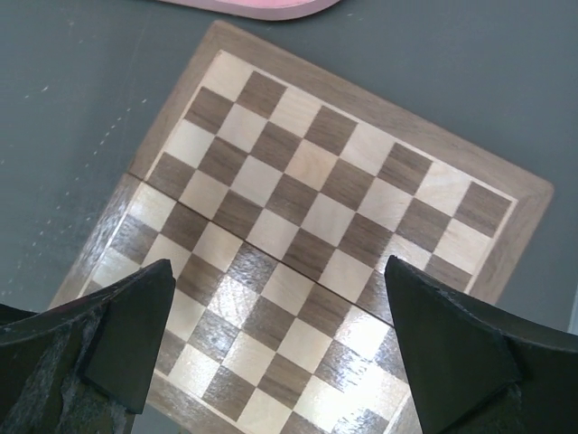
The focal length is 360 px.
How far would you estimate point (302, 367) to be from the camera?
25.4 centimetres

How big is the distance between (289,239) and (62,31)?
290 mm

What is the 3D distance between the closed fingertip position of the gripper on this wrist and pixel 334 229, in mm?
117

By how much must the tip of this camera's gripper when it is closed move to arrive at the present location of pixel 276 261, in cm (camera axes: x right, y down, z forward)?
(-0.5, 1.1, 11.2)

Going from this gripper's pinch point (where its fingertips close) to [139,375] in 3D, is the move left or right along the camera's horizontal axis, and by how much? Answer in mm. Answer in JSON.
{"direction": "left", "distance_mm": 45}

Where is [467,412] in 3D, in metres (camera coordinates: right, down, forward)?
(0.043, 0.046, 0.084)

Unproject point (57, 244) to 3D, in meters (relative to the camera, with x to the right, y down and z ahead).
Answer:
(-0.204, 0.022, 0.309)

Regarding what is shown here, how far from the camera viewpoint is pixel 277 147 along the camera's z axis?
0.882 feet

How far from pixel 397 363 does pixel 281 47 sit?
0.870 ft

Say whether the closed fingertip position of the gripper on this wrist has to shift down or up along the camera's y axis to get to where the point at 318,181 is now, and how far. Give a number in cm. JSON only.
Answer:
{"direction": "up", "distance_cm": 4.9}

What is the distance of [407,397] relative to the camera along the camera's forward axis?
0.802 feet

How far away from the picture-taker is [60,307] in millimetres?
93

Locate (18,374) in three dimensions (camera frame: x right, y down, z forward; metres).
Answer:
(-0.048, 0.027, 0.062)

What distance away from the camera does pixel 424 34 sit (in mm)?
286

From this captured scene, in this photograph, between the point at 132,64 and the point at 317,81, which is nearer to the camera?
the point at 317,81

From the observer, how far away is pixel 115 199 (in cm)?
27.9

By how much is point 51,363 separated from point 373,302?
21.3 centimetres

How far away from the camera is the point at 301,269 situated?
0.26 meters

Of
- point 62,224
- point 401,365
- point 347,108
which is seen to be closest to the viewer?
point 401,365

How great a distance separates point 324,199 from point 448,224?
0.09 m

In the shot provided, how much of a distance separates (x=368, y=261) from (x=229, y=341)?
0.386ft

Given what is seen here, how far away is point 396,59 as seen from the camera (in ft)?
0.94

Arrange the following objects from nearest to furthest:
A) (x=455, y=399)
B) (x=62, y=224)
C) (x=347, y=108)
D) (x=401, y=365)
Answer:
(x=455, y=399), (x=401, y=365), (x=347, y=108), (x=62, y=224)

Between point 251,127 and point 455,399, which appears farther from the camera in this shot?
point 251,127

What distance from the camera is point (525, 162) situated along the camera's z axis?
270 millimetres

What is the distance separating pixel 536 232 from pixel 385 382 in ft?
0.52

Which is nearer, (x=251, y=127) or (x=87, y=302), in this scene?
(x=87, y=302)
